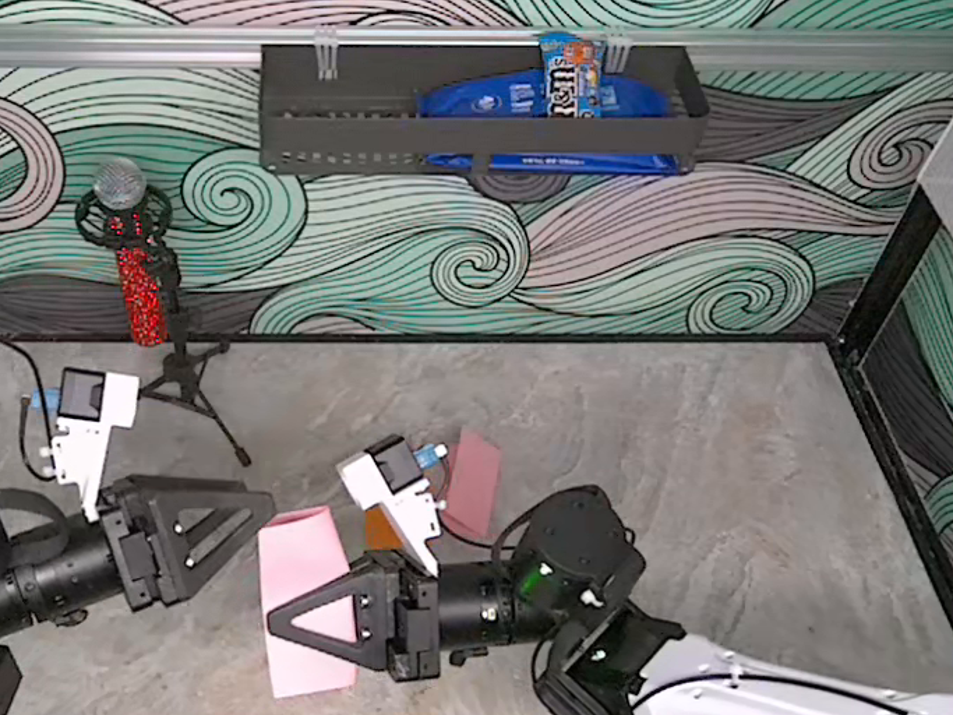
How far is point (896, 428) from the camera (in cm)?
120.0
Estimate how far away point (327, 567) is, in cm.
64.7
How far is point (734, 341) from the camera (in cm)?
125.4
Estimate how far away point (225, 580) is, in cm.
60.0
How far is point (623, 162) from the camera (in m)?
0.91
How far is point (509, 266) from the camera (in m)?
1.21
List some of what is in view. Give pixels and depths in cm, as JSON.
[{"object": "blue snack packet", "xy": [572, 84], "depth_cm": 91.7}]
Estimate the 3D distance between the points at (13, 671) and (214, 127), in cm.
67.1
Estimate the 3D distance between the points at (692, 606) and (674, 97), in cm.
49.4
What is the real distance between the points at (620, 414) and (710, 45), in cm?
40.5
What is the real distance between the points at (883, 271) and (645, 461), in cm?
37.2
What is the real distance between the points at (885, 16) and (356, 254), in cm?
57.8
